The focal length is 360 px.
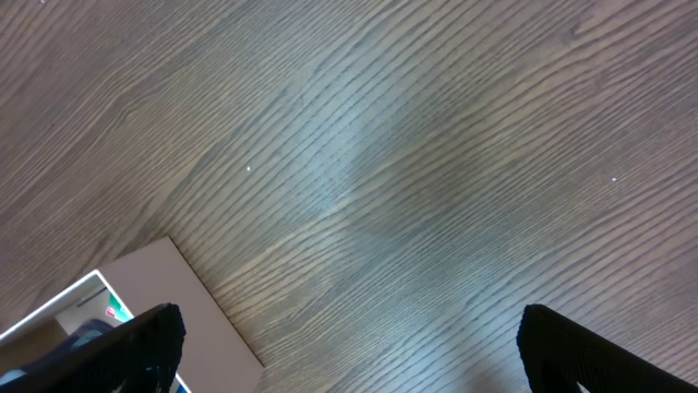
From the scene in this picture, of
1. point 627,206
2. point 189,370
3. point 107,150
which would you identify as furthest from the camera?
point 107,150

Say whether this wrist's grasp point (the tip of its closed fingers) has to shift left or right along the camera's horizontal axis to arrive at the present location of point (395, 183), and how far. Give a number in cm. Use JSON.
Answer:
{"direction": "right", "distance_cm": 5.0}

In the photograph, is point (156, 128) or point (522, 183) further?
point (156, 128)

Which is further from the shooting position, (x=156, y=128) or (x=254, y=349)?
(x=254, y=349)

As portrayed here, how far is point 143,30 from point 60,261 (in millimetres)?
280

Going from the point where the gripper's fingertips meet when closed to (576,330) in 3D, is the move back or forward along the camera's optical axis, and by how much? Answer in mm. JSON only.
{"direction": "back", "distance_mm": 20}

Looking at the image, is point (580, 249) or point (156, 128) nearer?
point (580, 249)

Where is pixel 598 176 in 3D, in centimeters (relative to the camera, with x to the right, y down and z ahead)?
(24.2, -1.8, 33.6)

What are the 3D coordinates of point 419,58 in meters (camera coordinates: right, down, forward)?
(0.070, -0.129, 0.334)

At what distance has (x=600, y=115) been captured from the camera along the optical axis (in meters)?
0.33

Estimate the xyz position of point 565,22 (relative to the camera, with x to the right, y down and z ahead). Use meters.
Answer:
(0.199, -0.156, 0.317)

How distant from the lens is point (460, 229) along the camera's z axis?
357mm

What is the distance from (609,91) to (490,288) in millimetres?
218

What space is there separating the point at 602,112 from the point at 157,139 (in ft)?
1.45

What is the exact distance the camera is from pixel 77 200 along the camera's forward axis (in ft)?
1.29

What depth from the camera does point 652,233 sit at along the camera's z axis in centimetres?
33.9

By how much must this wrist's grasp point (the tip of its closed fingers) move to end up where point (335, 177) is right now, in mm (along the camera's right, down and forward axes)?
(-10, -53, 266)

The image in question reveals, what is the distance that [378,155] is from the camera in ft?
1.16

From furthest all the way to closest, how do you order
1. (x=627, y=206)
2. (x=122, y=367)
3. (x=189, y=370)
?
(x=627, y=206) → (x=189, y=370) → (x=122, y=367)

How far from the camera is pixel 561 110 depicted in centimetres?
32.9

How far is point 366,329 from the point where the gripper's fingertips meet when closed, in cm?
31.1

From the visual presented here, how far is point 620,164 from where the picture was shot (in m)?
0.33

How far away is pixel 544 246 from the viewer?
351 millimetres

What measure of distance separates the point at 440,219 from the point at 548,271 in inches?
4.75

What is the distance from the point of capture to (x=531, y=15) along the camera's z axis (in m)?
0.32

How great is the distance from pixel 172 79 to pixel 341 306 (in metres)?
0.30

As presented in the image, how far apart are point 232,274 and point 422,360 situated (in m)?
0.23
